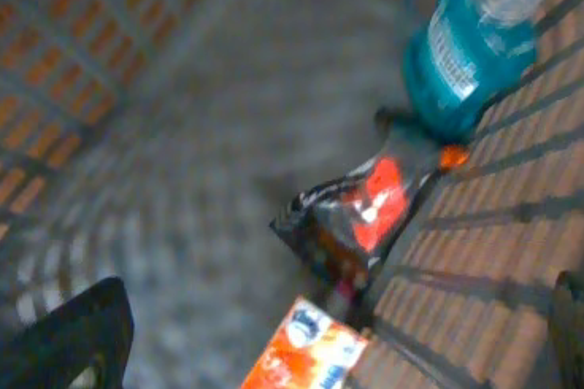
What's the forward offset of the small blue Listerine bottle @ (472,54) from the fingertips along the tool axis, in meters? 0.198 m
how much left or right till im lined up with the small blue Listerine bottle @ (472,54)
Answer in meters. right: 0.070 m
